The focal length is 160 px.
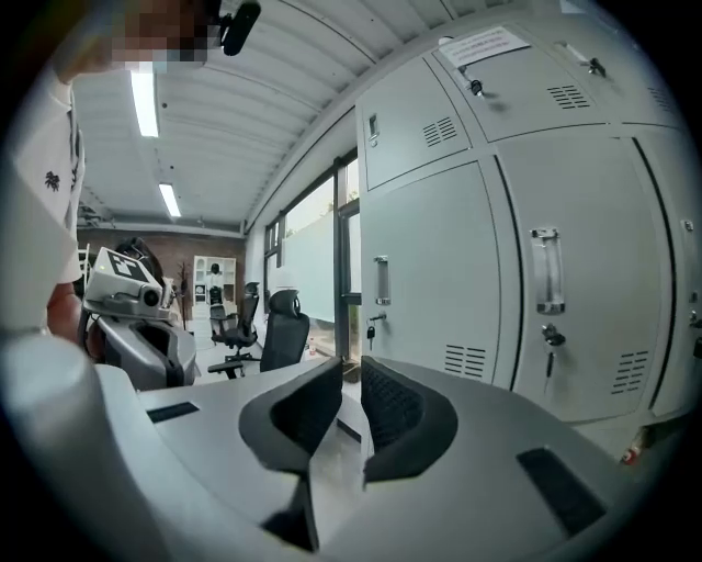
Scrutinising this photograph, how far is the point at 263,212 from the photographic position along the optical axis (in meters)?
2.87

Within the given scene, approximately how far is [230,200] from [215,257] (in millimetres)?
1528

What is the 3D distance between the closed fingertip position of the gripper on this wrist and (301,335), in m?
0.86

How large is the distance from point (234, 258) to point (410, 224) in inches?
178.29

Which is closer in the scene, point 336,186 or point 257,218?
point 336,186

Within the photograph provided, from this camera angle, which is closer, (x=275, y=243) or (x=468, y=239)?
(x=468, y=239)

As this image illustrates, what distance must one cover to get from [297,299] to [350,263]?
25.97 inches

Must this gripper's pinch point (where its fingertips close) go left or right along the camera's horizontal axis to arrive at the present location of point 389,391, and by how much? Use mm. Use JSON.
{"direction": "right", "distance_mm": 29}

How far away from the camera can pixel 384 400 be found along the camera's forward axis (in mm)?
83

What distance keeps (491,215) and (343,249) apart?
1.36 m

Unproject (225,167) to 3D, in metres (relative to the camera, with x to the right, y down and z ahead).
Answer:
(-1.790, -1.585, 1.777)

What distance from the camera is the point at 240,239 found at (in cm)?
377.4

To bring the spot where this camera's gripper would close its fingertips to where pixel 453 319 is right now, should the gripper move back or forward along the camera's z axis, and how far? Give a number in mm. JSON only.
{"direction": "forward", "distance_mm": 145}

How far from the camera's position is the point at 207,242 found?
3.27m

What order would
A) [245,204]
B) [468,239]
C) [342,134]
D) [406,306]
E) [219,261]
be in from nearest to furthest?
[468,239], [406,306], [342,134], [245,204], [219,261]

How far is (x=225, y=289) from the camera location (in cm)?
349.4

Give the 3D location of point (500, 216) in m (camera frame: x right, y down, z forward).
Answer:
(0.233, -0.095, 0.196)

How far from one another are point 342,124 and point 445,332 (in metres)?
1.80

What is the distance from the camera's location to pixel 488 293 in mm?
212

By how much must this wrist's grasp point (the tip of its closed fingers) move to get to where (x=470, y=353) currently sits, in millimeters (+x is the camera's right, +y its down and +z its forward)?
(204, 73, 119)

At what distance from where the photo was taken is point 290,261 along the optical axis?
255.3 cm

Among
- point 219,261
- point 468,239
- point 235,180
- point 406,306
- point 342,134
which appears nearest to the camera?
point 468,239

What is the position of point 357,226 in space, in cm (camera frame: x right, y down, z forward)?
(6.0, -46.8, 147.2)

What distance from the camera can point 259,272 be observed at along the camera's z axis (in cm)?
337.6

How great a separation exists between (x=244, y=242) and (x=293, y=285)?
3.41 meters

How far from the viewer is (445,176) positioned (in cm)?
25.8

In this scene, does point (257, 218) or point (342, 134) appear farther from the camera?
point (257, 218)
